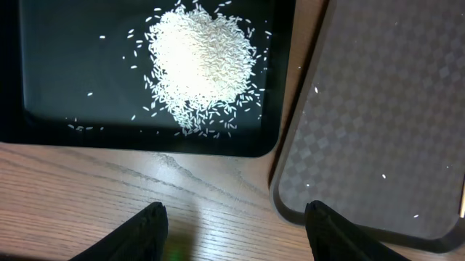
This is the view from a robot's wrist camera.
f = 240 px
> Should you shift left or right to be lined up with the rice at [203, 61]?
left
> In the image, to point at the black tray at [73, 72], up or down for the end effector?
up
> How far forward, along the gripper's axis, is the rice at [203, 61] from the tips of the jaws?
approximately 0.188m
> How far vertically does the rice at [203, 61] sit from the gripper's forward line, in the gripper's own frame?
up by 0.028m
